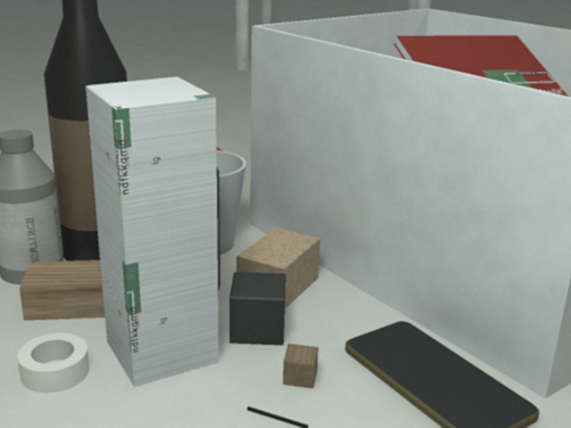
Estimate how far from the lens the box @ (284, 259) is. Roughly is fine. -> 25 in
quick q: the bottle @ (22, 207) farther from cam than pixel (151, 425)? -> yes
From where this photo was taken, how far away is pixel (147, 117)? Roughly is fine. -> 18 in
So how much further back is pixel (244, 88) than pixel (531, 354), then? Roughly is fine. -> 34 in
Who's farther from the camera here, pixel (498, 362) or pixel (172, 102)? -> pixel (498, 362)
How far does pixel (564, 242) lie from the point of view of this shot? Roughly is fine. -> 20 in
